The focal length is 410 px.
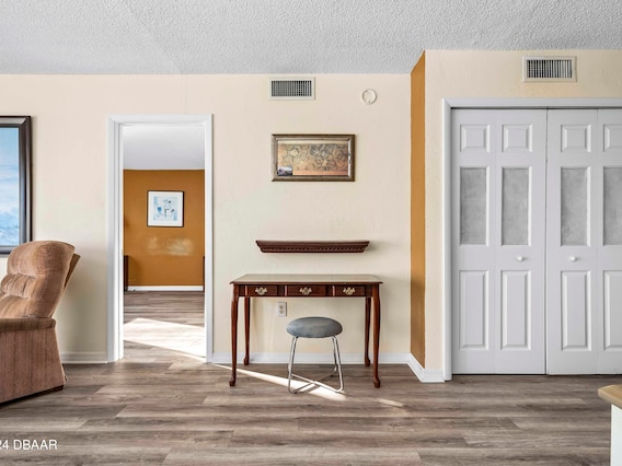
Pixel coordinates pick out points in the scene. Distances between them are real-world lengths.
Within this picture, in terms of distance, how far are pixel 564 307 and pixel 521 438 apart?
1318mm

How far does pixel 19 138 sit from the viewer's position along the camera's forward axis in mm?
3481

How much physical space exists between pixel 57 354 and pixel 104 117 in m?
1.96

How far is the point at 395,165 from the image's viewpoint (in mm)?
3440

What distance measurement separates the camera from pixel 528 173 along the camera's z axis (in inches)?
119

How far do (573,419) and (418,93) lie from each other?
2449mm

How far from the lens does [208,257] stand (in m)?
3.46

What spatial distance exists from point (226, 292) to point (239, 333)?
363mm

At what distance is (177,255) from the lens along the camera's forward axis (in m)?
8.25

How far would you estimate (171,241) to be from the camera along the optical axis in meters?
8.30

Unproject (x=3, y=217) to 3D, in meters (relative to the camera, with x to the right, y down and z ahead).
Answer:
(-2.60, -0.13, 3.49)

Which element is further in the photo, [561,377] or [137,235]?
[137,235]

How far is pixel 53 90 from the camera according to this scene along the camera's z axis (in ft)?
11.5

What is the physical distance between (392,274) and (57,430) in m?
2.50

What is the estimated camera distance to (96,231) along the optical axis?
3520 millimetres

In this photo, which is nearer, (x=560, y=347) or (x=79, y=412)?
(x=79, y=412)

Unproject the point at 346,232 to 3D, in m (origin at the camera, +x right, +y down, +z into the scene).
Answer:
(0.30, 0.00, 3.45)

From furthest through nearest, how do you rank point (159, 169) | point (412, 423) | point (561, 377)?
point (159, 169)
point (561, 377)
point (412, 423)

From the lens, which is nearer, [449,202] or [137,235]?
[449,202]

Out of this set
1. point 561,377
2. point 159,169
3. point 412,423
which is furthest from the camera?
point 159,169

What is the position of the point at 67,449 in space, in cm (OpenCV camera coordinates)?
(-122, 108, 206)

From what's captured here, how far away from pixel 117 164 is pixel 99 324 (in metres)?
1.39

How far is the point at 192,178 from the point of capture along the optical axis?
27.4ft
